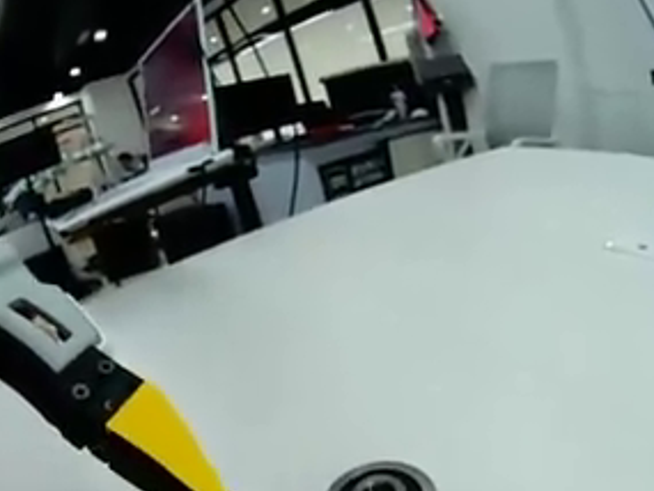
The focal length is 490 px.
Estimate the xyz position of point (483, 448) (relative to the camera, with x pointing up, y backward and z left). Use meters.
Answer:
(-0.084, -0.193, -0.072)

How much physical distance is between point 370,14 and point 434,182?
3.256 metres

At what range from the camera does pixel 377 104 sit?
9.989 ft

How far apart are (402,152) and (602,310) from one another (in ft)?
7.043

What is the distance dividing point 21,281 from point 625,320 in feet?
1.086

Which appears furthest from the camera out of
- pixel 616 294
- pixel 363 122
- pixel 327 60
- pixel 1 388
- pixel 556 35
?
pixel 327 60

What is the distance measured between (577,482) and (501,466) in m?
0.035

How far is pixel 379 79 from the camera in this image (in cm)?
305.7

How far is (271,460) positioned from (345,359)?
96mm

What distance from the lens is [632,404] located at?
198 millimetres

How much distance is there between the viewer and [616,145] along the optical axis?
1902 millimetres

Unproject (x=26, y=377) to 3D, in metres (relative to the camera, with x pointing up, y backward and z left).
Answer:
(-0.038, -0.126, 0.093)

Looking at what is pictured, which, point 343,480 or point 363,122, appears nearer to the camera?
point 343,480

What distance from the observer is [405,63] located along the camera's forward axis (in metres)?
2.937

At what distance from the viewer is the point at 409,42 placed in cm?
255.5

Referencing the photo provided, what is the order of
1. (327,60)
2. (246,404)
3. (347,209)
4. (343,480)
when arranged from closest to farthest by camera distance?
(343,480) < (246,404) < (347,209) < (327,60)

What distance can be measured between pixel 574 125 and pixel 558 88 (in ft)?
0.565

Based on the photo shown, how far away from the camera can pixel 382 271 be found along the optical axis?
43.2cm

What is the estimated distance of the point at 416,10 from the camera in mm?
2400

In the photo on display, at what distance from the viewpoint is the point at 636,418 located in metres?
0.188

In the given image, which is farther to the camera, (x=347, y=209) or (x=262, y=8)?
(x=262, y=8)

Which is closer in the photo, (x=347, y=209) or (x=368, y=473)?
(x=368, y=473)

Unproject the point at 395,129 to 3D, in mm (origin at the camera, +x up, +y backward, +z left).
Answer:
(572, -2331, -347)
